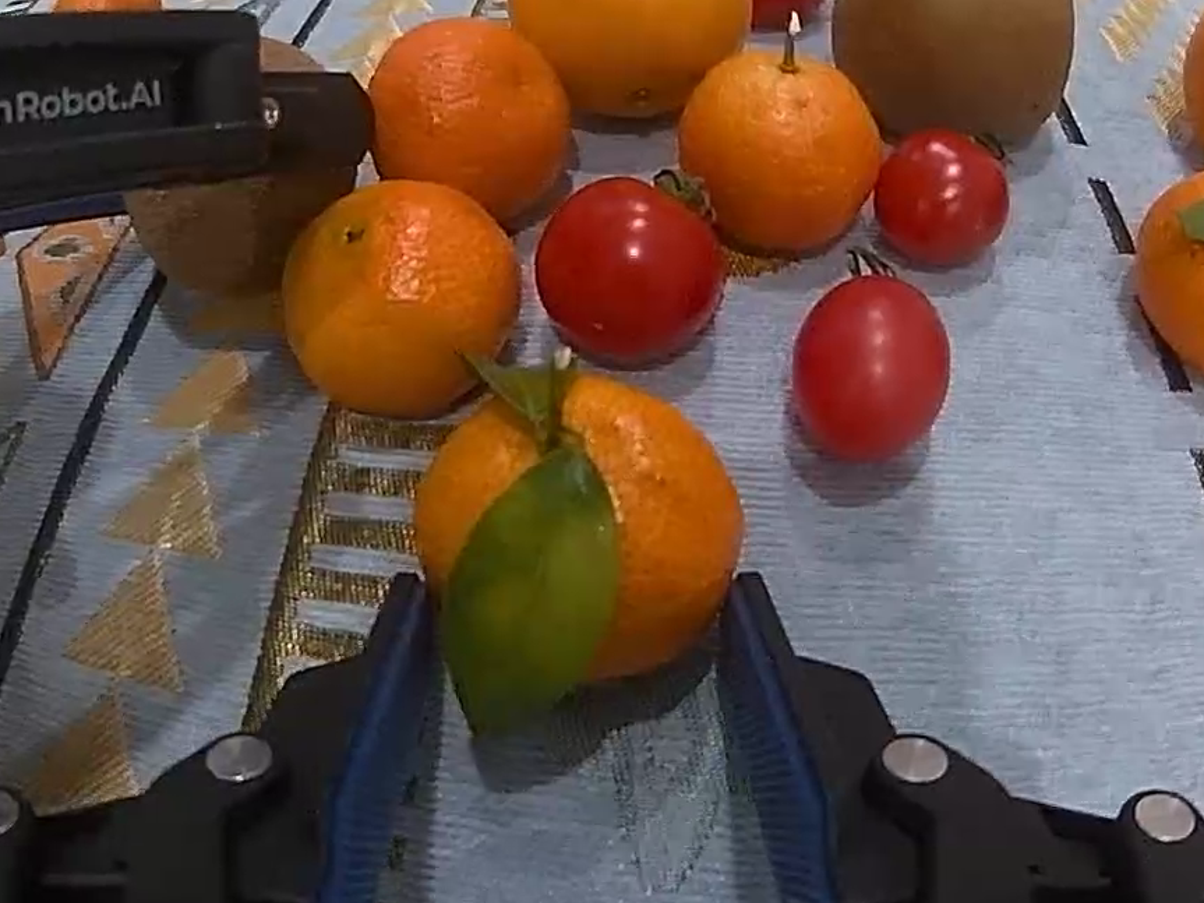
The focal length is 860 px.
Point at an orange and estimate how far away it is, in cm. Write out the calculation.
Pixel: (402, 284)
Edge pixels: (313, 382), (484, 211)
Span in pixels = sqrt((484 - 313)^2 + (382 - 211)^2) = 242 px
Real span: about 4.2 cm
Depth = focal length * real span / span in pixels = 860 * 4.2 / 242 = 14.9 cm
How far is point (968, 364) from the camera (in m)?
0.15
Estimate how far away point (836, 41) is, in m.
0.19
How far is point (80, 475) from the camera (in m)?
0.16
